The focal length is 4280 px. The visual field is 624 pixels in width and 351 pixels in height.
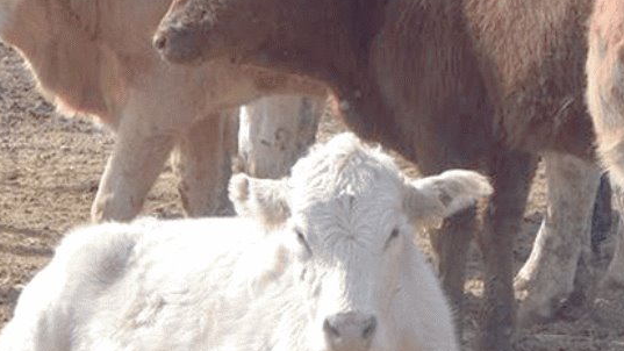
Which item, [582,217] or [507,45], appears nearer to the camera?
[507,45]

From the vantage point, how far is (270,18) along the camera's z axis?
49.4 ft

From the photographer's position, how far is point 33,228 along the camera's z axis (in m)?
19.1

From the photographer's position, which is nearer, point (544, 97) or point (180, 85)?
point (544, 97)

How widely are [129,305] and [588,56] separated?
159 cm

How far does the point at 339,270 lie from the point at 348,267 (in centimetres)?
2

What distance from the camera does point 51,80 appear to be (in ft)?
55.2

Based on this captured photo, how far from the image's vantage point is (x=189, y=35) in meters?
14.9

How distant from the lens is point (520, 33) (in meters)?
13.6

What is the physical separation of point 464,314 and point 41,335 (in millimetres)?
2910

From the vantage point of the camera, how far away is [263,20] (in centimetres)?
1505

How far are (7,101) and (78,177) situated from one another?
3.22 m

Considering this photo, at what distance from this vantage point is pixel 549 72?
13.4m

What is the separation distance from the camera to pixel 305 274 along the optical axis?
11673 mm

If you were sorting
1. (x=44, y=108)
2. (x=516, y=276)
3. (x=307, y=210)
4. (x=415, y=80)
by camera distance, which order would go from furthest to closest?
(x=44, y=108) > (x=516, y=276) > (x=415, y=80) > (x=307, y=210)

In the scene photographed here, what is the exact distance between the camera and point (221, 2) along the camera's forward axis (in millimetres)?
14978

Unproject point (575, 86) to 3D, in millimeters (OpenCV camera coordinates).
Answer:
(816, -275, 13239)

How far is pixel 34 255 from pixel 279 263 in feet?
18.4

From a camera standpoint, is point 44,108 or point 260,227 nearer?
point 260,227

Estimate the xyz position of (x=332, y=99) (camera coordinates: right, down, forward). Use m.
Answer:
(0.08, -0.27, 15.44)

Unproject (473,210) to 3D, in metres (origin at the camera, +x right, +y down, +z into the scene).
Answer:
(0.55, 0.12, 14.51)

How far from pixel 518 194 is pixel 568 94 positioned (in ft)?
3.68

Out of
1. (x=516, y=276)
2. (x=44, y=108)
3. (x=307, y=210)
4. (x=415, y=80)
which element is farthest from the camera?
(x=44, y=108)
